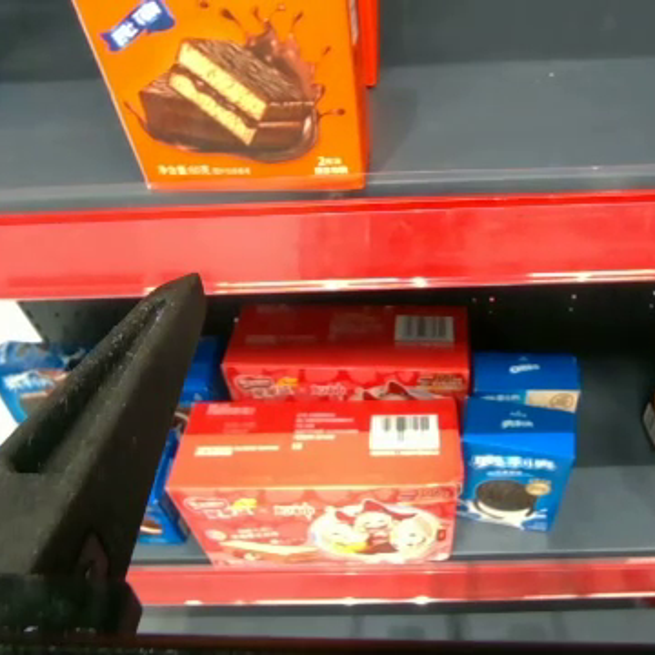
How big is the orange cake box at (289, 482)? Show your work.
True size ≈ 22.2 cm
Opposite edges: (168, 484), (461, 481)
Size in the image = √((461 − 168)² + (484 − 481)²) = 293 px
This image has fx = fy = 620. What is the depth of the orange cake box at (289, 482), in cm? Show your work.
Depth = focal length × true size / size in the image = 620 × 22.2 / 293 = 47.0 cm
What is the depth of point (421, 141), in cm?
29.4
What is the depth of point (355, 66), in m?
0.228
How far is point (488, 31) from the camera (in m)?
0.382
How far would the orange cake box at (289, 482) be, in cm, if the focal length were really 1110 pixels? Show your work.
Depth = focal length × true size / size in the image = 1110 × 22.2 / 293 = 84.1 cm
